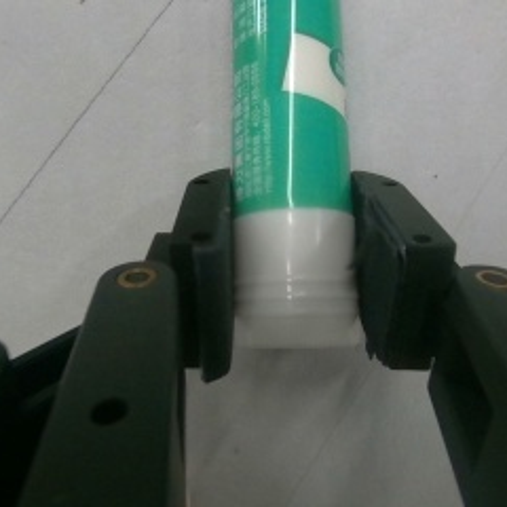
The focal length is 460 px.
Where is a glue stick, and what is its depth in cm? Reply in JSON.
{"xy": [294, 288], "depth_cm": 7.6}
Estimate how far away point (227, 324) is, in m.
0.074
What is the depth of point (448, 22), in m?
0.118
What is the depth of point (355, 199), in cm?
8.4
